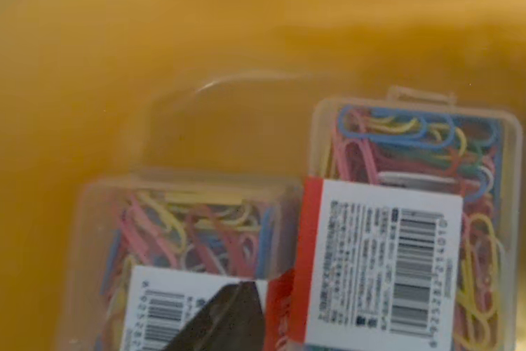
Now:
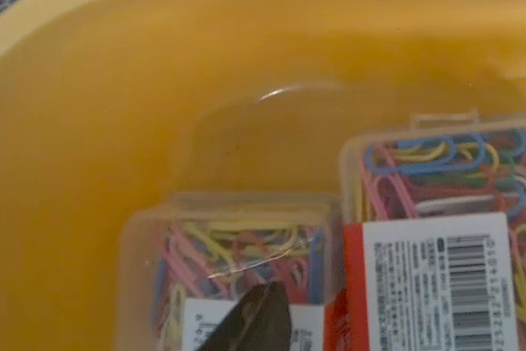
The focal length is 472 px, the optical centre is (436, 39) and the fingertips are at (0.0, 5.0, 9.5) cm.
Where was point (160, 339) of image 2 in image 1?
[107, 308]
